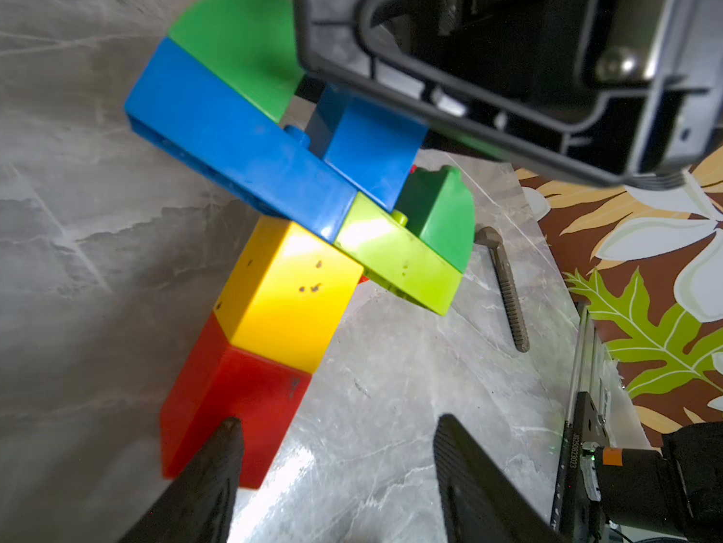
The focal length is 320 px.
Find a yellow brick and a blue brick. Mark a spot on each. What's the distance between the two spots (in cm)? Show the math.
Yellow brick: at (290, 285), depth ≈ 9.3 cm
Blue brick: at (184, 109), depth ≈ 7.8 cm
Offset across the image ≈ 4.8 cm
Depth offset = 9.3 − 7.8 = 1.5 cm
Straight-line distance = √(offset across the image² + depth offset²) = √(4.8² + 1.5²) = 5.0 cm
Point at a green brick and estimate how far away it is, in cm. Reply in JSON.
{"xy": [236, 31], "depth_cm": 8.1}
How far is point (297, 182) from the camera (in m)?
0.089
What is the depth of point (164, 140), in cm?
8.3
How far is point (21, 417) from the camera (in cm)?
9.4
